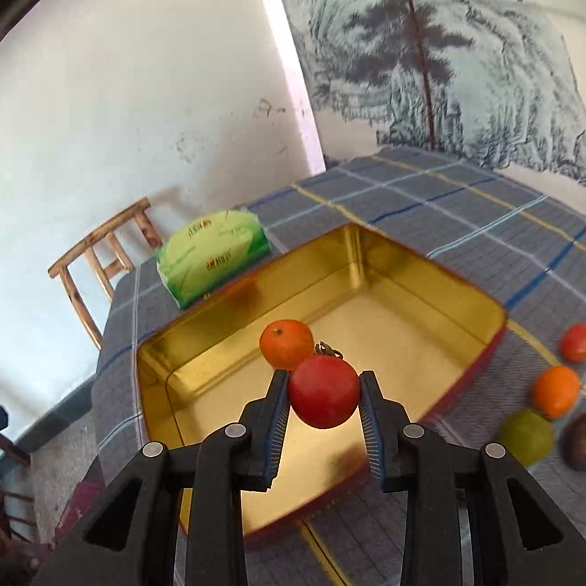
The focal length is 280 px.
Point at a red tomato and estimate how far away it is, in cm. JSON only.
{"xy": [325, 391], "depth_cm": 10.4}
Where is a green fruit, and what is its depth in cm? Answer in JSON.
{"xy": [525, 432], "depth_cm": 11.4}
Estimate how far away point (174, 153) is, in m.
0.74
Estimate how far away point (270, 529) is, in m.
0.10
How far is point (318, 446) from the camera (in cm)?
16.8
